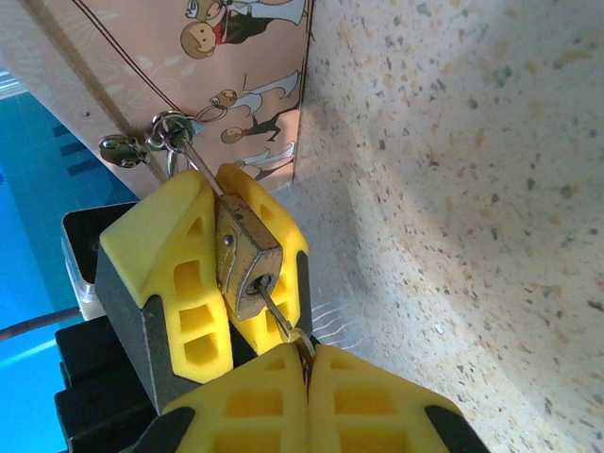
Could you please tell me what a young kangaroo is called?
A young kangaroo is called a joey.

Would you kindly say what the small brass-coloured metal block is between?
The small brass-coloured block is between two yellow gripper fingers.

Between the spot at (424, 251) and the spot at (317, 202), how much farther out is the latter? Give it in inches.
About 4.0 in.

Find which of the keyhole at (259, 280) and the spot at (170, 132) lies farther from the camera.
I think the spot at (170, 132).

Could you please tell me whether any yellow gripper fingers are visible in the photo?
Yes, they are visible

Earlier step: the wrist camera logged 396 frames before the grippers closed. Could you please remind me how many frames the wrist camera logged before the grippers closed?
The wrist camera logged 396 frames.

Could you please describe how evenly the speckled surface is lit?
Unevenly, with soft shadows

